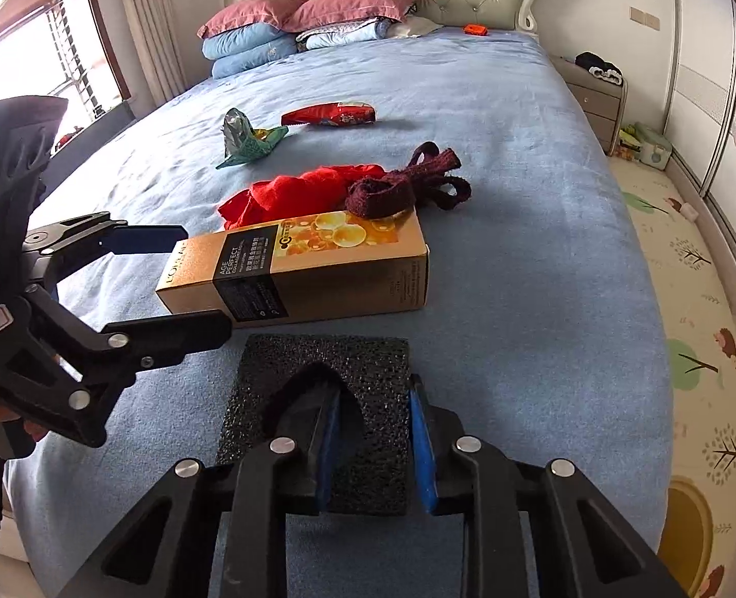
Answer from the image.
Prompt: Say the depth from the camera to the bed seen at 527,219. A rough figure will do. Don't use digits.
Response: Seven inches

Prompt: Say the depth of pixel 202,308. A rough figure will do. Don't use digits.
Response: Five inches

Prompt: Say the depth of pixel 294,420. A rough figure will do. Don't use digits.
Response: Three inches

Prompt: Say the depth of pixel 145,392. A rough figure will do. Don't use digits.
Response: Five inches

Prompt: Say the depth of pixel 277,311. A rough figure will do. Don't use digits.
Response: Six inches

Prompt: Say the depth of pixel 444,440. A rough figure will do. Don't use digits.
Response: Three inches

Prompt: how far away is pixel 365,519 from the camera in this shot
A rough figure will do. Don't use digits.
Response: Four inches

